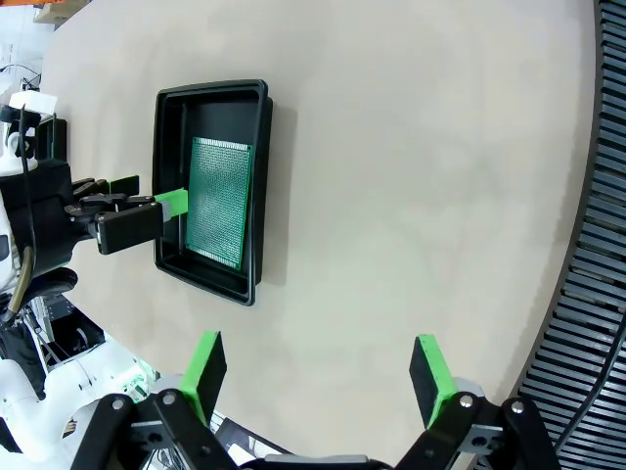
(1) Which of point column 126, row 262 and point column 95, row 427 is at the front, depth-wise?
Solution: point column 95, row 427
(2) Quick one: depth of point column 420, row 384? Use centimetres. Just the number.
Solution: 11.9
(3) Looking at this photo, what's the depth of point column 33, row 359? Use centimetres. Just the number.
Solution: 132.9
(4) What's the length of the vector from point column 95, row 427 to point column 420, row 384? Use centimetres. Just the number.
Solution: 11.0
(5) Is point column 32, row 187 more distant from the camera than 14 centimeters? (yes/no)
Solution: yes
